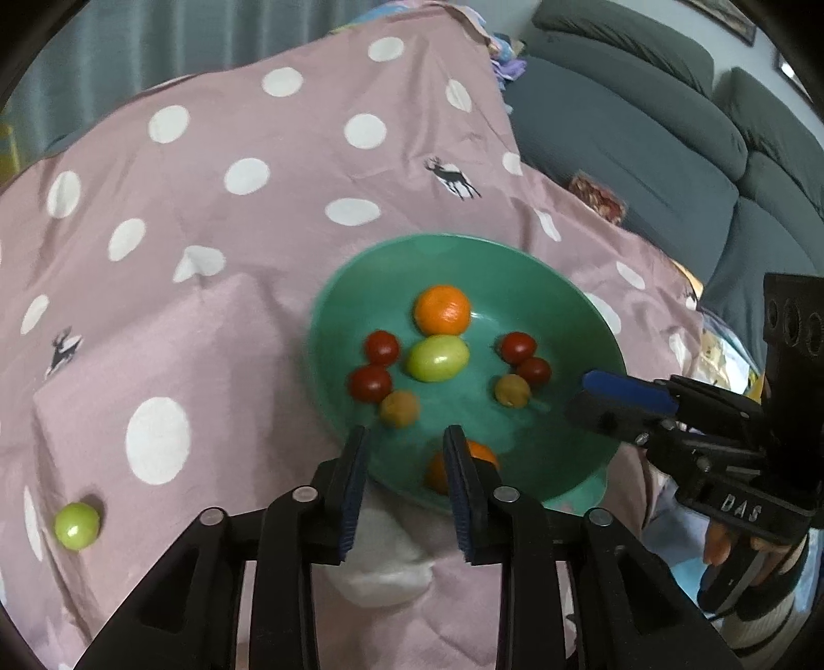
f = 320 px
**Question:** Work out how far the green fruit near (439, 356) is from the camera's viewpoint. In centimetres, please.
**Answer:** 22.4cm

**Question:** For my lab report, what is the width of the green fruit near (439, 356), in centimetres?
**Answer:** 4.5cm

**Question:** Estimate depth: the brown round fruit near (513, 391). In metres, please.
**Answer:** 0.231m

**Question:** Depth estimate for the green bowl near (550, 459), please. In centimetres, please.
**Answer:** 20.1cm

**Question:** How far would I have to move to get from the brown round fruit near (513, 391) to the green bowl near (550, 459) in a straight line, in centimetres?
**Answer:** 5.9cm

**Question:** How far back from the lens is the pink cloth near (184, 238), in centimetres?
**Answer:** 30.2cm

